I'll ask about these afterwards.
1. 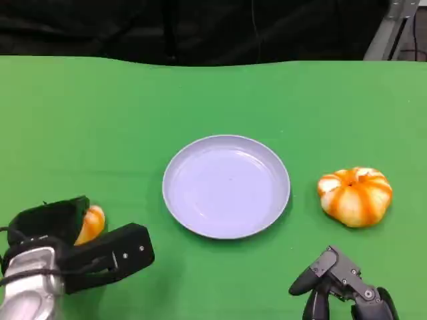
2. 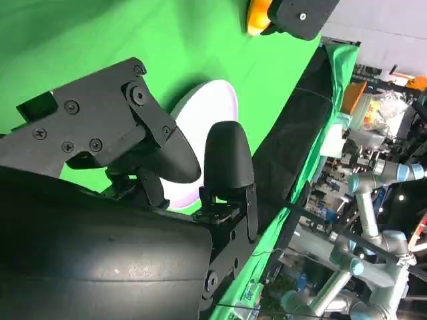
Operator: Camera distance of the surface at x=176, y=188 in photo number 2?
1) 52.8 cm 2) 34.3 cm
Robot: 2
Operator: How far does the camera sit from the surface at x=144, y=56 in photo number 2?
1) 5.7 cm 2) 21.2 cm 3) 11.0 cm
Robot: 2
